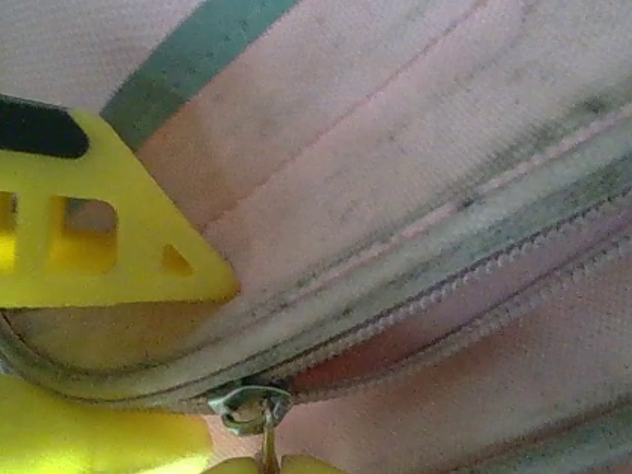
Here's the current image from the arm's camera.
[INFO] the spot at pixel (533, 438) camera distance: 95 mm
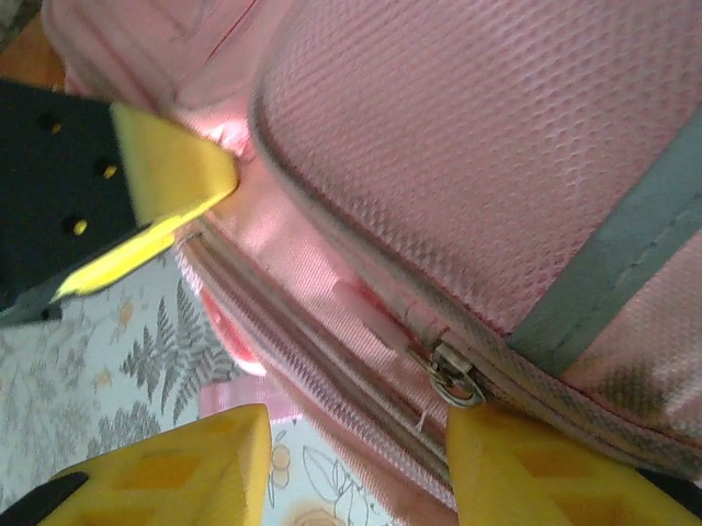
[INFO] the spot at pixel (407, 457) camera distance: 98 mm
